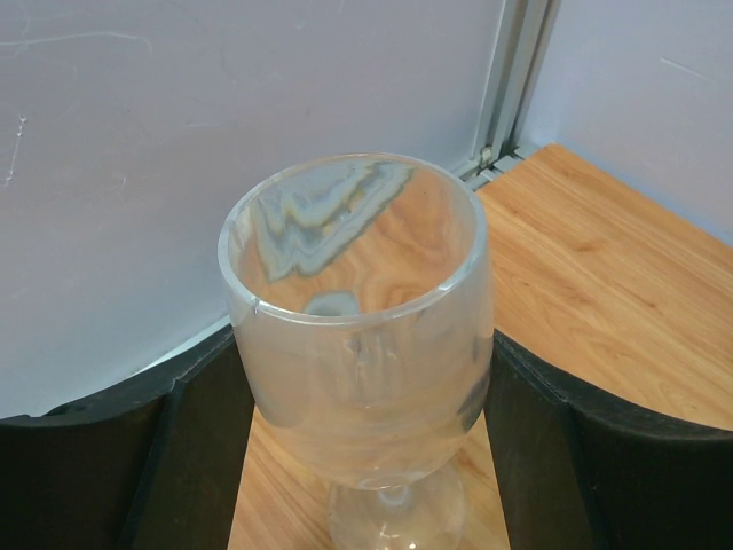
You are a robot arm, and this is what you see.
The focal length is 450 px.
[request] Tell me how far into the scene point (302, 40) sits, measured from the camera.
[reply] 252 mm
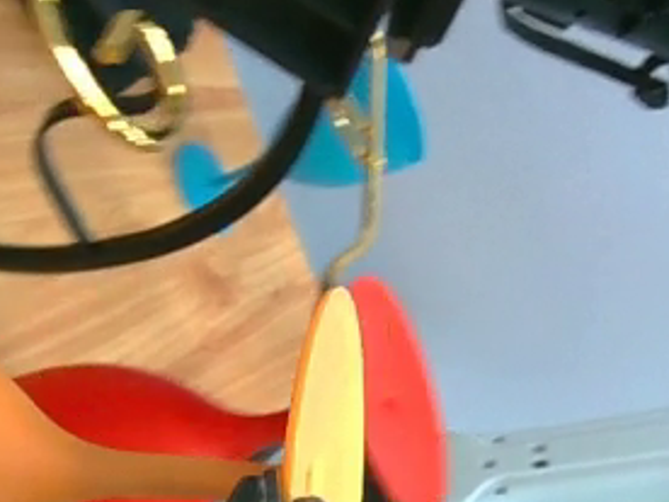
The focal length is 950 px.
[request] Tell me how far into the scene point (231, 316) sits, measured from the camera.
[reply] 711 mm
